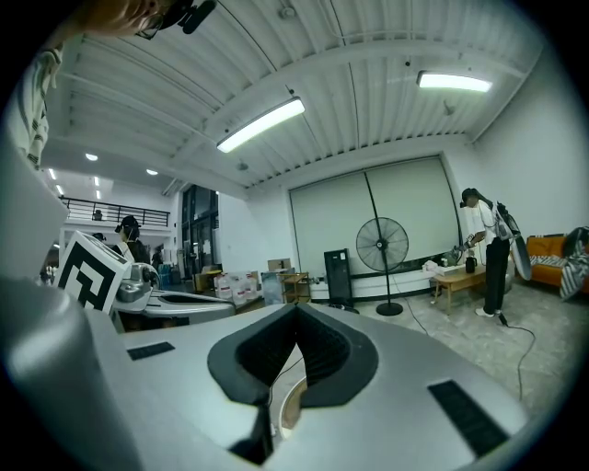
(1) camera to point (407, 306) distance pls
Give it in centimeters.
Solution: Roughly 164.6 cm from the viewpoint.
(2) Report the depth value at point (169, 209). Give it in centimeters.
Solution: Looks like 571.5 cm.
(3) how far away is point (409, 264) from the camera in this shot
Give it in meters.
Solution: About 2.143 m from the camera.
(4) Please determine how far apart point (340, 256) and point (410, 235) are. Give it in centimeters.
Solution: Close to 146.3 cm.
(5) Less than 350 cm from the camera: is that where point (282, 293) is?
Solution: Yes
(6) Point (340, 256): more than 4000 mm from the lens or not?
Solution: No
